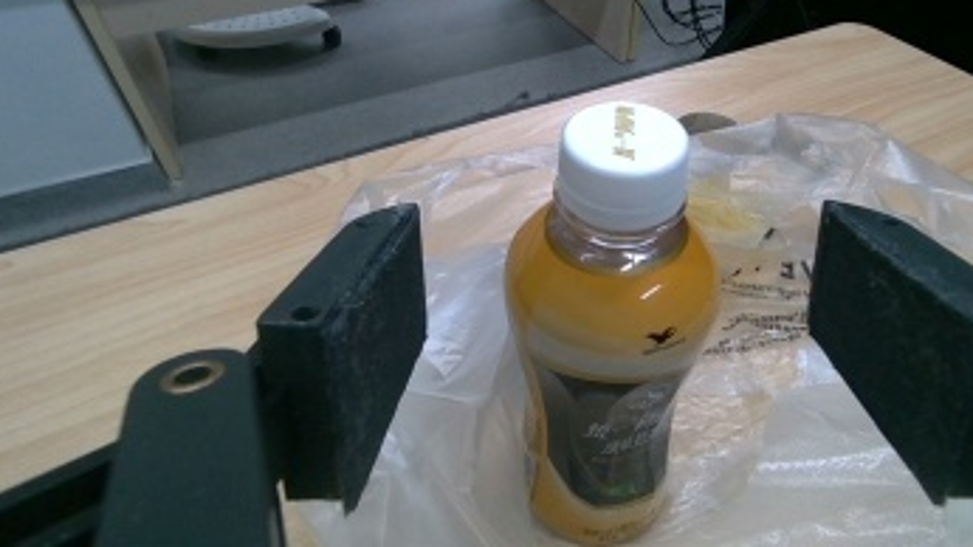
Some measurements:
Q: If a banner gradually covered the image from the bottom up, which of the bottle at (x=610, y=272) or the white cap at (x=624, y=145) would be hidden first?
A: The bottle.
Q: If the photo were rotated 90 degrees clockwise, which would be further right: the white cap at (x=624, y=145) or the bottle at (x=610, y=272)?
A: The white cap.
